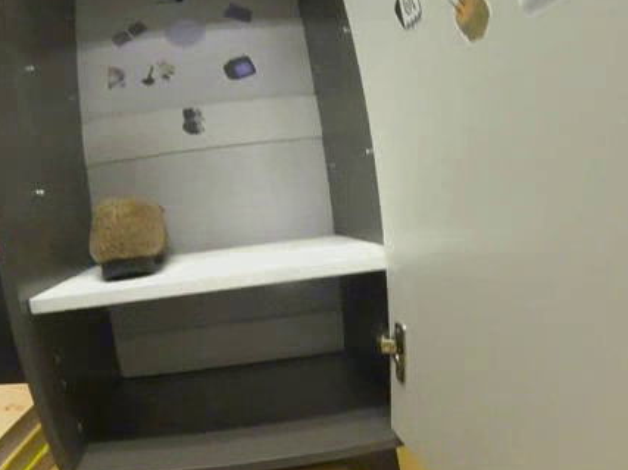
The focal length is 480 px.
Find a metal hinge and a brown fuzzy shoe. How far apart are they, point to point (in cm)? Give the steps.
Metal hinge: at (389, 337), depth ≈ 42.7 cm
Brown fuzzy shoe: at (128, 219), depth ≈ 43.0 cm
Gap in the image plane ≈ 27.0 cm
Depth gap = 43.0 - 42.7 = 0.3 cm
Total distance = √(gap in the image plane² + depth gap²) = √(27.0² + 0.3²) = 27.0 cm
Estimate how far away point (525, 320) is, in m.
0.219
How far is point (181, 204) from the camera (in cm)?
65.9
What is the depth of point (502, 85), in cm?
19.2
